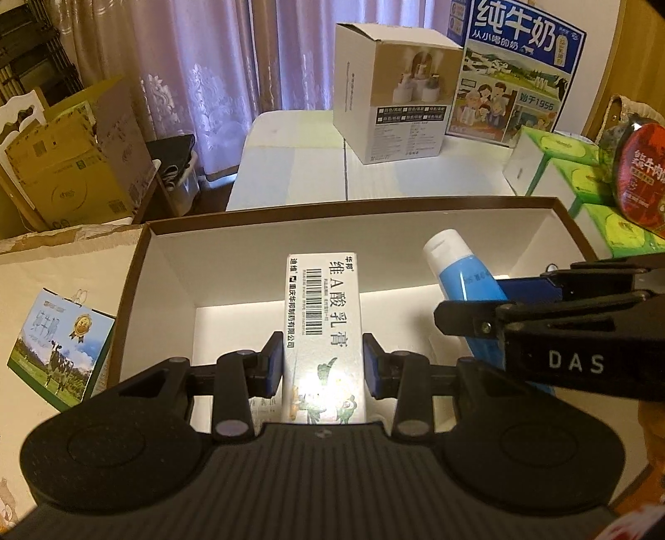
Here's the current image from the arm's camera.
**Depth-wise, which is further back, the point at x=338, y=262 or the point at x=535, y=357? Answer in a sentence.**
Between the point at x=338, y=262 and the point at x=535, y=357, the greater distance from the camera belongs to the point at x=338, y=262.

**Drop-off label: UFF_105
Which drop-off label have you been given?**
The drop-off label is UFF_105.

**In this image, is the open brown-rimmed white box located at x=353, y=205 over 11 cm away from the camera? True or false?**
True.

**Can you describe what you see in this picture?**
A black gripper holds a slim white carton with Chinese writing over an open white box with a brown rim, with a blue tube, a second black gripper, other packages and light purple curtains around it.

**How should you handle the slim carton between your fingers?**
Grip it gently by its sides so the thin cardboard doesn't get crushed.

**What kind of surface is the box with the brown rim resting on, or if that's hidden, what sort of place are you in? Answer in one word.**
Indoors

